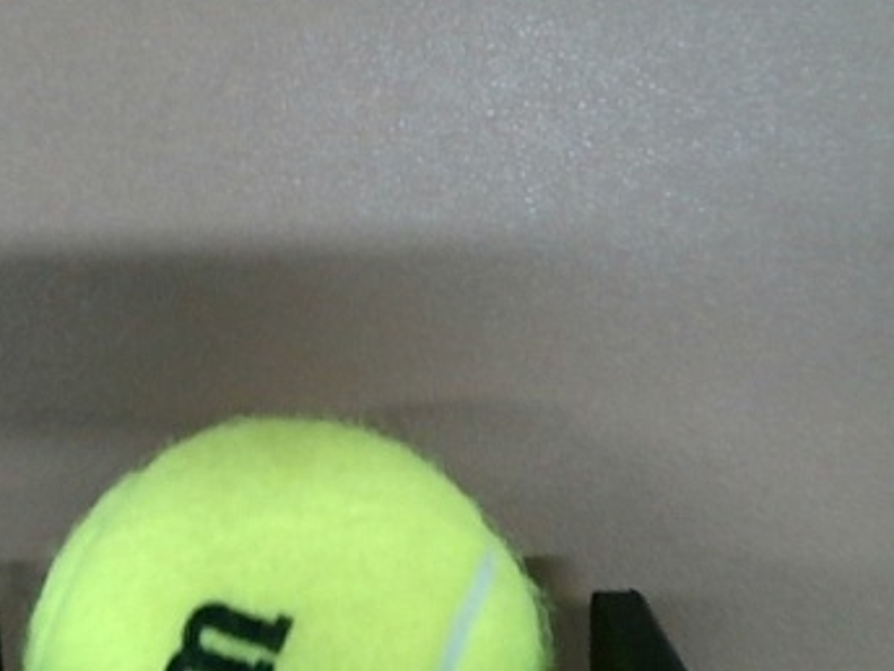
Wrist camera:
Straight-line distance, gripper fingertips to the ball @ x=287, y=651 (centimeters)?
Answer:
It's 5.8 cm.
